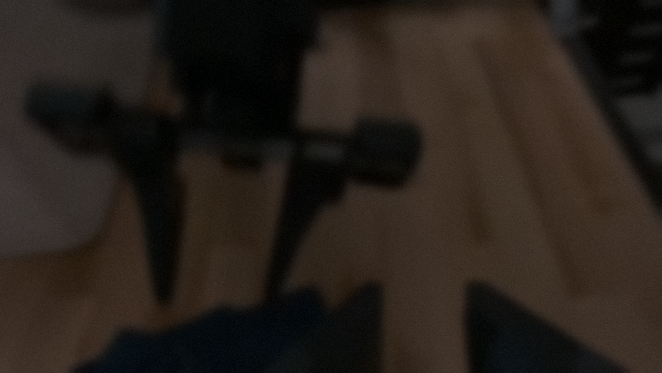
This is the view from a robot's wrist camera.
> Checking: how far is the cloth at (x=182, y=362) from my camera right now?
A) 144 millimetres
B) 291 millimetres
B) 291 millimetres
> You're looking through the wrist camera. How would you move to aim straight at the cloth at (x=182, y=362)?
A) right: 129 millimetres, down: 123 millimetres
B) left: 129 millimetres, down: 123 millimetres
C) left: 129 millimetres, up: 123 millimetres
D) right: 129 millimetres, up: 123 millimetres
B) left: 129 millimetres, down: 123 millimetres
